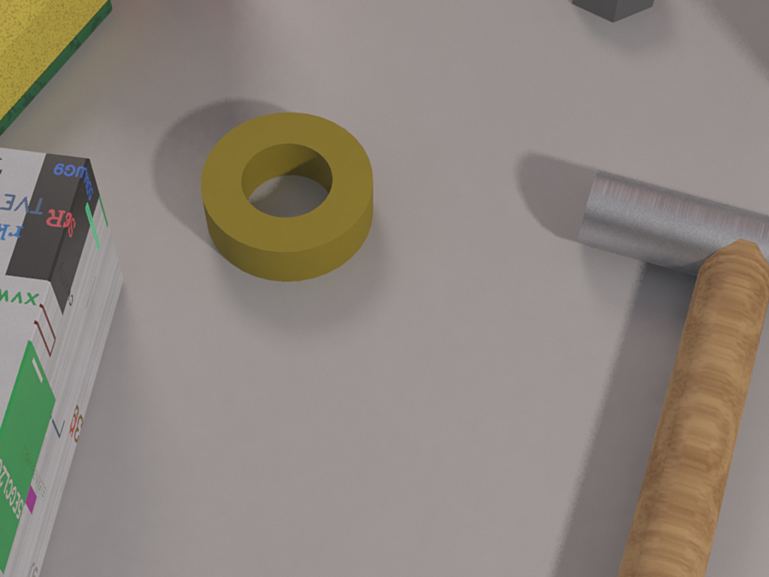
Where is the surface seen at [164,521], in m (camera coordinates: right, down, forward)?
(-0.070, 0.074, 0.451)

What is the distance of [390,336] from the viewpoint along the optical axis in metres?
0.487

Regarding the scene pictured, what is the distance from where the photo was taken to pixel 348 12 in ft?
1.852

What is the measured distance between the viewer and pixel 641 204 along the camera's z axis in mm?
484

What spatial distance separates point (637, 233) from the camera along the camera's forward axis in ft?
1.591

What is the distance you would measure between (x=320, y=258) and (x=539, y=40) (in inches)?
5.41

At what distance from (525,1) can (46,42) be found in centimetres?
18.7

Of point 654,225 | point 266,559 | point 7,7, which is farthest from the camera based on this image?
point 7,7

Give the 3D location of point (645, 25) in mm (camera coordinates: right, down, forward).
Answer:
(103, -104, 562)

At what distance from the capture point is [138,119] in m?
0.536

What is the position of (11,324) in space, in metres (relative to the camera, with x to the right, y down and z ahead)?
(-0.106, 0.010, 0.406)

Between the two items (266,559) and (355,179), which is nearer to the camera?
(266,559)

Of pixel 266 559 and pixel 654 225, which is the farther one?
pixel 654 225

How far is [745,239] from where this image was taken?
18.82 inches

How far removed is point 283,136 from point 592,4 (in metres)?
0.142

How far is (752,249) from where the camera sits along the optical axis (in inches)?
18.74

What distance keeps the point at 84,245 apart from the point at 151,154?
3.58 inches

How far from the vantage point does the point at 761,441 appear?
0.467 metres

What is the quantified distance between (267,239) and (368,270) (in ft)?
0.128

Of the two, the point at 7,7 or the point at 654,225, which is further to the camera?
the point at 7,7

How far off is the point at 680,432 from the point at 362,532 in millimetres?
104

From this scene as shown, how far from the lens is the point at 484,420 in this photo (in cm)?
47.0

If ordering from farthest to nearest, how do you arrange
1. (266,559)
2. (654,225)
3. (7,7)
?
(7,7), (654,225), (266,559)
